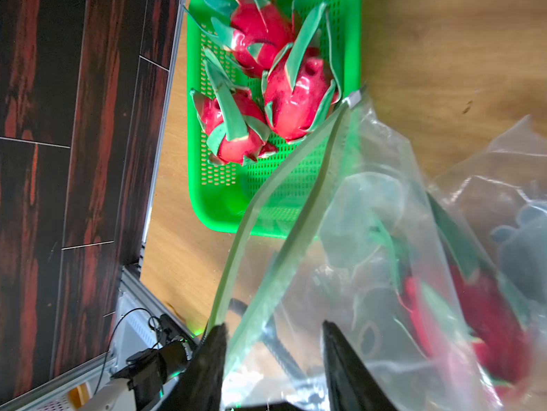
Prompt: Can you tell how far the green basket near 219,200 is from the camera?
Response: About 39.6 centimeters

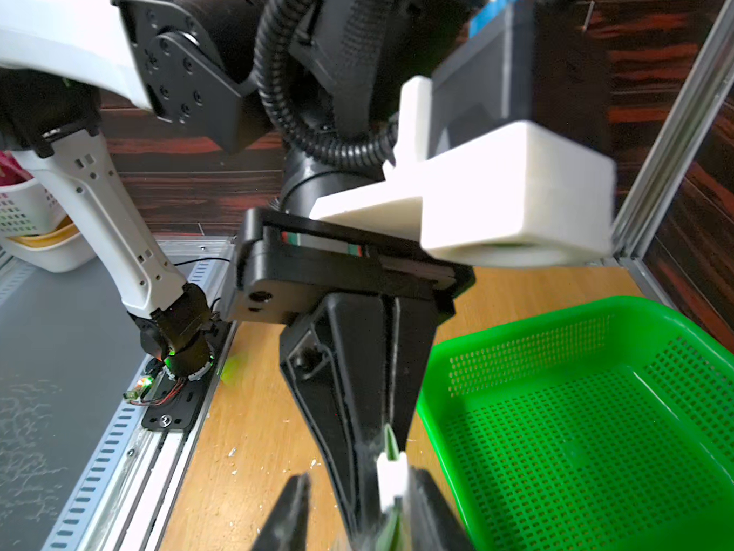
Prompt: Can you tell how far the surface at 636,203 is from the camera?
Response: About 68.8 centimeters

